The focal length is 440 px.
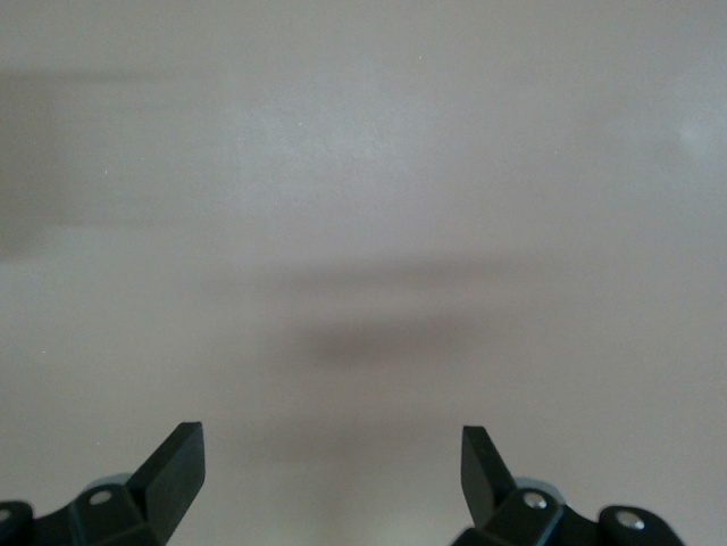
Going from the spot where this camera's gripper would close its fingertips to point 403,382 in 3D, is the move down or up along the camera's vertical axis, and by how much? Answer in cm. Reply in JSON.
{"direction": "down", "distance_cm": 8.2}

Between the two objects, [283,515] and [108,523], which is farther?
[283,515]

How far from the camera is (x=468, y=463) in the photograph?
0.143 meters

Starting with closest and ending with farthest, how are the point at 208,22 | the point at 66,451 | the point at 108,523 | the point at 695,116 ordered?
the point at 108,523 < the point at 208,22 < the point at 695,116 < the point at 66,451

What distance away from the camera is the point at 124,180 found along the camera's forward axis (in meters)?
0.528

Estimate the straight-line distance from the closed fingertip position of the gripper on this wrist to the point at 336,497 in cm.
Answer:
50.2

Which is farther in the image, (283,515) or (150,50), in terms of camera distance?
(283,515)

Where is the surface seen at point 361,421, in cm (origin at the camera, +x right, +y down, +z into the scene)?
(-0.6, 19.5, 58.5)

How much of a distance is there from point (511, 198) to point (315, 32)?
0.307m

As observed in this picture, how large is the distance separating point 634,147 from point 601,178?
54 mm

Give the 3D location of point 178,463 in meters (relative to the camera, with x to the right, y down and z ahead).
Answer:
(-0.056, 0.056, 0.129)

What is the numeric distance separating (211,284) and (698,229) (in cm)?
62.3

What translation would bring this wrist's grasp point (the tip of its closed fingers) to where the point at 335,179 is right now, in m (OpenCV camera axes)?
(-0.027, -0.176, 0.371)

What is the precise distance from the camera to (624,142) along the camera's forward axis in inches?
21.18

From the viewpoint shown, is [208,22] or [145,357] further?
[145,357]

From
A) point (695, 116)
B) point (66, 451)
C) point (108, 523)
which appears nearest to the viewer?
point (108, 523)

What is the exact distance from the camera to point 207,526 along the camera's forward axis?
23.68 inches

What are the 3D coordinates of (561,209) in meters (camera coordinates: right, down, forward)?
(0.245, -0.081, 0.549)

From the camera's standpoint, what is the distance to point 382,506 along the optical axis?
1.984 feet

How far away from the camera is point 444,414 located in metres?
0.587

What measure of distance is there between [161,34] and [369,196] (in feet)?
0.996

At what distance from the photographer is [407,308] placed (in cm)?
56.3

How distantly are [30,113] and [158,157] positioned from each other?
15.5 cm

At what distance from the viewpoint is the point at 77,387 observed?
1.859 ft

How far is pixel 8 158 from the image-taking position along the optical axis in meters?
0.520

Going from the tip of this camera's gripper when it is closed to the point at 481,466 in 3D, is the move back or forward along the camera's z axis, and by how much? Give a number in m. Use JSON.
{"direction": "back", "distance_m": 0.042}

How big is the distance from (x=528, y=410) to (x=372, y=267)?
287 millimetres
